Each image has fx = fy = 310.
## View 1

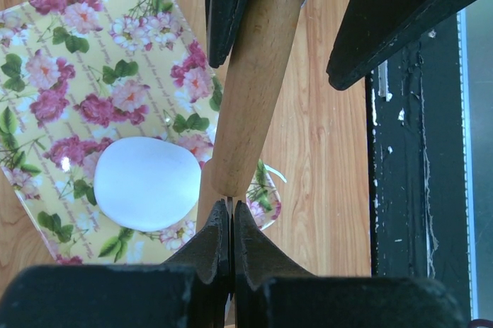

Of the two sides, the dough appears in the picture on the left.
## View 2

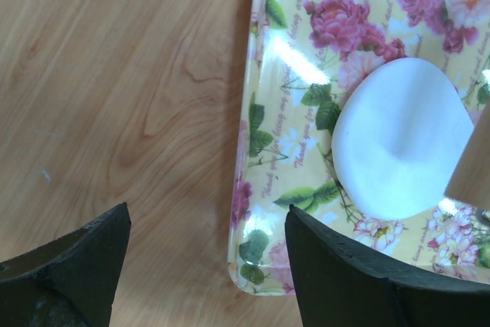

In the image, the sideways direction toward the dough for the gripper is right.
